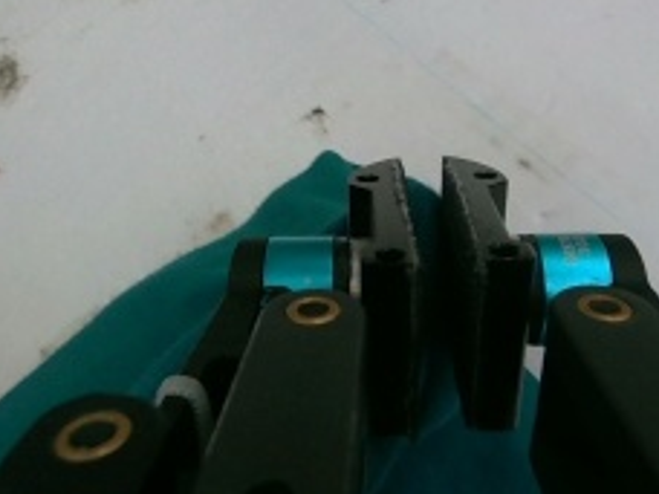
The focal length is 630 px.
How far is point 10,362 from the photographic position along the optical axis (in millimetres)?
209

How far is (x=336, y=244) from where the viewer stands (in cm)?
10.0

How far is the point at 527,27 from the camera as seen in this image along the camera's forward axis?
211mm

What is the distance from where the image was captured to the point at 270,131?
0.223 m

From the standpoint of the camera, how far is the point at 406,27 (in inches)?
8.96

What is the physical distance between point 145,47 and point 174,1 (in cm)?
2.6

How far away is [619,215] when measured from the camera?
170mm

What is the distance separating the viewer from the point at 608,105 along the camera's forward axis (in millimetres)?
187

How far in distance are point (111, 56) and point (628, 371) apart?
0.840ft

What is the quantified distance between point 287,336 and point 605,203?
0.132 metres

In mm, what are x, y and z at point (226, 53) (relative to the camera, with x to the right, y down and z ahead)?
(-40, -76, 249)

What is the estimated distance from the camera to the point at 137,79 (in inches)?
10.10

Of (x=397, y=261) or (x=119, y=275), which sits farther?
(x=119, y=275)

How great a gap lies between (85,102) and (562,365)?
23.6 centimetres

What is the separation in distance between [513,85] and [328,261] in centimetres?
13.2

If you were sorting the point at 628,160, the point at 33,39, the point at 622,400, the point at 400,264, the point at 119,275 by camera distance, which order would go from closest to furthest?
1. the point at 622,400
2. the point at 400,264
3. the point at 628,160
4. the point at 119,275
5. the point at 33,39

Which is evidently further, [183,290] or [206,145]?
[206,145]

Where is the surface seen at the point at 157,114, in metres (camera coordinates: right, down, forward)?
(-0.065, -0.051, 0.244)

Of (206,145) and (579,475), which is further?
(206,145)

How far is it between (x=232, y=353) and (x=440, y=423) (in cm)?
6.3

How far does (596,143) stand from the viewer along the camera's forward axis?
0.598ft

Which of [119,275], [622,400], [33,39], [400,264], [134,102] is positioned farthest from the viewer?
[33,39]

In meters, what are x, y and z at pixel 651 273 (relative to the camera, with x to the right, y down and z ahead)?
(0.085, 0.007, 0.160)
